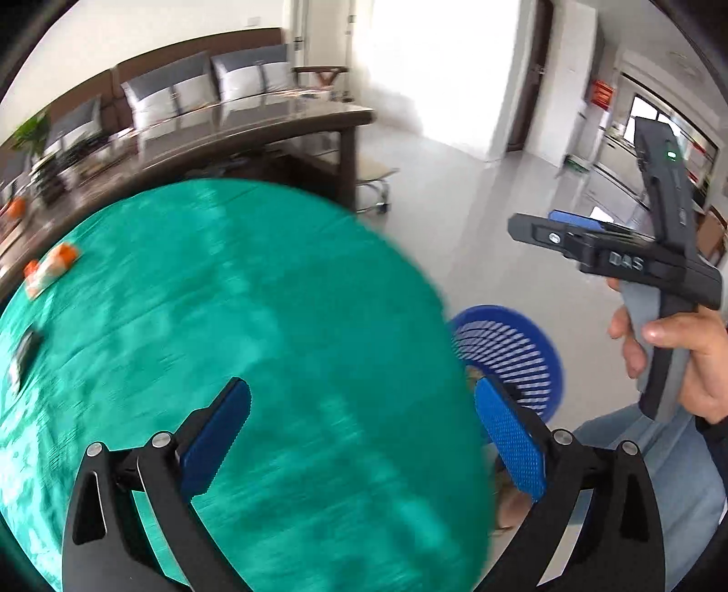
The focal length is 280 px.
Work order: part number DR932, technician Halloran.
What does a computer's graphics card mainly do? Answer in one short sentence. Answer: It processes and produces the images shown on the screen.
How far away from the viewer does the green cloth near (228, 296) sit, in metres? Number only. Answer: 0.191
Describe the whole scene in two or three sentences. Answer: A table with a green covering fills much of the view, with a couple of small items near its left edge and a dark wooden table and a cushioned sofa behind it. On the right, a person in jeans holds a black and grey gripper device. A blue bin stands on the pale, shiny floor, and a kitchen area can be seen in the background.
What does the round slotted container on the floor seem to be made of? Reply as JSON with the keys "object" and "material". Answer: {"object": "slotted container", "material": "plastic"}
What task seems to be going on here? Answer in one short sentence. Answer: Someone seems to be using hand-held grippers at a table, perhaps to clear small items off it.
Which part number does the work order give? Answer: Part number DR932.
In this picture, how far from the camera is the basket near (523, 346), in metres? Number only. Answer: 0.498
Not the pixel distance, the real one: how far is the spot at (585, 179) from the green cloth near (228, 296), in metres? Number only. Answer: 4.064
